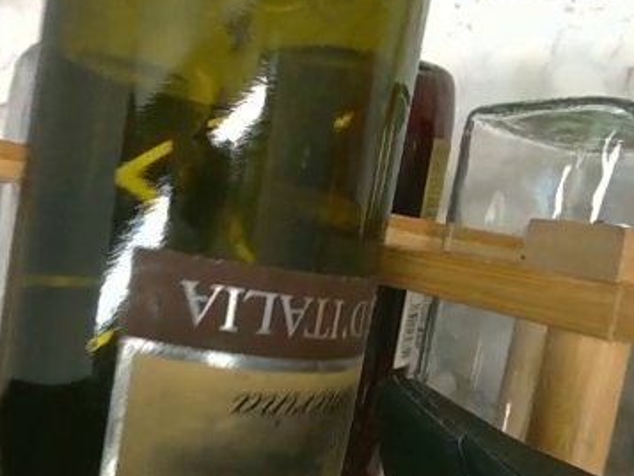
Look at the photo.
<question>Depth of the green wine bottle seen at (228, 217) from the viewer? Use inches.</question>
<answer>4.9 inches</answer>
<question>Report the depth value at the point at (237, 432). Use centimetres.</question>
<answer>12.6 centimetres</answer>
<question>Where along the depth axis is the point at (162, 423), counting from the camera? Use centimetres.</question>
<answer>12.2 centimetres</answer>
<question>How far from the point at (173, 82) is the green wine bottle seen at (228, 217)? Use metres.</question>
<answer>0.023 metres</answer>
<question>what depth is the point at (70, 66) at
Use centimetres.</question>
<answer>12.8 centimetres</answer>
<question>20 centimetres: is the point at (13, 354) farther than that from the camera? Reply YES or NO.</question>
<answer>NO</answer>
